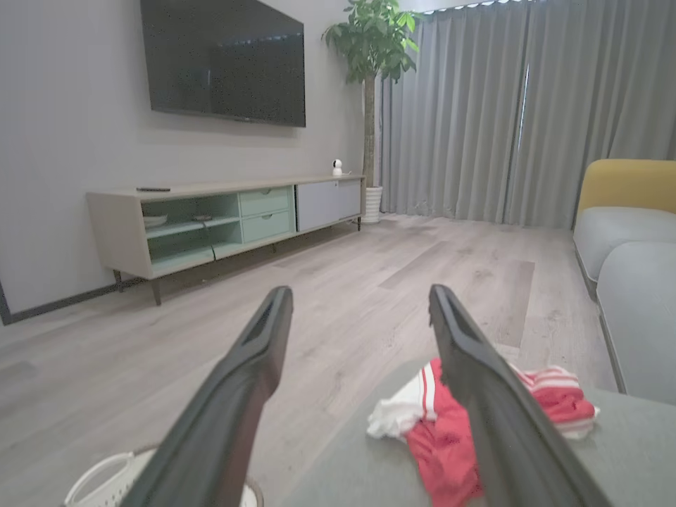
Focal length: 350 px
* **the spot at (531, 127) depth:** 3.18 m
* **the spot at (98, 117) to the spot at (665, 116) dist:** 3.97 m
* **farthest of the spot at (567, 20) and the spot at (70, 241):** The spot at (567, 20)
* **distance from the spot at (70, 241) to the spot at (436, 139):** 3.29 m
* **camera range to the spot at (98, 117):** 1.62 m
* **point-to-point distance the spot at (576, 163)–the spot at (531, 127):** 0.53 m
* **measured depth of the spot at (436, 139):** 3.67 m
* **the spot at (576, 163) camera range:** 3.05 m
